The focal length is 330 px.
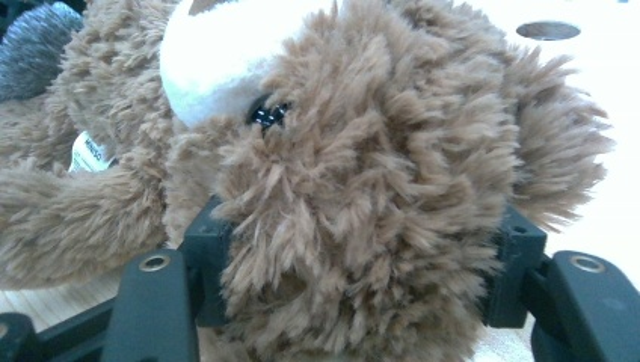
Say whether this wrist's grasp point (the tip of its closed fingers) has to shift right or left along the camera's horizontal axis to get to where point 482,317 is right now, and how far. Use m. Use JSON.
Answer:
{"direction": "right", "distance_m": 0.026}

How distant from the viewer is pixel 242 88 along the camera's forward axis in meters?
0.07

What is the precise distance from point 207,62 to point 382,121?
0.142ft

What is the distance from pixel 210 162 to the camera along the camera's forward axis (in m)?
0.08

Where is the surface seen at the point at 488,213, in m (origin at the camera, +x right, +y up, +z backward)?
(0.034, -0.007, -0.065)

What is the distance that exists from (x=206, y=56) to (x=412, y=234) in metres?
0.06

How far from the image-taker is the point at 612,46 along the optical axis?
0.25m

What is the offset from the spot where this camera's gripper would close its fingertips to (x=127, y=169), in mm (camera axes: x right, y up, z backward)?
(-78, 10, -5)

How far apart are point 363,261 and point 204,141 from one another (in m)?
0.04

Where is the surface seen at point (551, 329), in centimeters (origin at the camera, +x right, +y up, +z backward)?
(4.4, -2.8, -6.2)

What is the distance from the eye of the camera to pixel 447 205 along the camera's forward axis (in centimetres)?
6.4

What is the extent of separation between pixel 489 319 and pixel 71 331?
0.08 m

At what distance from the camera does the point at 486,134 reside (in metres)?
0.06

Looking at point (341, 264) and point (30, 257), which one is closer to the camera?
point (341, 264)

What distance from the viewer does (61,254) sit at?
0.363 ft

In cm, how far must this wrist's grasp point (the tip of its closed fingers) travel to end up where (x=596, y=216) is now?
12.1

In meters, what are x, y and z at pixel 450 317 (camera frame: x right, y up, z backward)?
(0.027, -0.028, -0.067)

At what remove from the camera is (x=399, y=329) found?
65 mm

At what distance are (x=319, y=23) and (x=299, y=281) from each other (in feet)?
0.18

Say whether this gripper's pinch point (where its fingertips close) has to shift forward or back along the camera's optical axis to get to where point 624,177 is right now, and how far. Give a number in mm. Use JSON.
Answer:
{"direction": "forward", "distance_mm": 46}

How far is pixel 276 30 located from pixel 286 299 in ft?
0.19

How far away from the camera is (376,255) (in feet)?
0.21

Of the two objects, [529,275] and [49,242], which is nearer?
[529,275]

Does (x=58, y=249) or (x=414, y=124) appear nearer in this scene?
(x=414, y=124)

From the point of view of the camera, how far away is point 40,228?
10.6 cm
